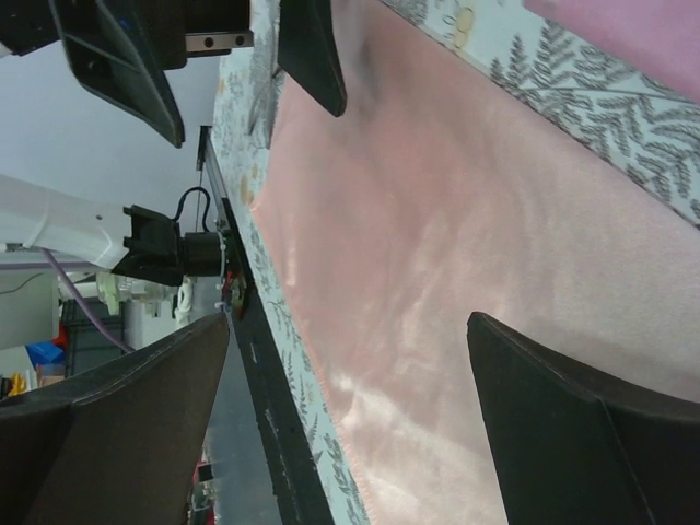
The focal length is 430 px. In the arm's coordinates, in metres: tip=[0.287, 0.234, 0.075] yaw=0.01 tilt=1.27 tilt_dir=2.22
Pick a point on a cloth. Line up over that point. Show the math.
Cloth: pixel (650, 33)
Spot straight below the gripper: (488, 313)
Error right in the image ≈ 0.070 m
Error up in the image ≈ 0.082 m
Image right, in the arm's axes = (cos(yaw), sin(yaw)) = (cos(0.01), sin(0.01)) = (1.000, 0.010)
Image up, in the arm's axes = (-sin(yaw), cos(yaw)) = (-0.010, 1.000)
Move = error right * image right + error up * image up = 0.070 * (1.000, 0.010) + 0.082 * (-0.010, 1.000) = (0.069, 0.083) m
Goal = tip + move = (0.287, 0.234) + (0.069, 0.083) = (0.356, 0.317) m
Length of the move = sqrt(0.069^2 + 0.083^2) = 0.108 m
Lined up before moving (within 0.02 m)? 0.108 >= 0.02, so no
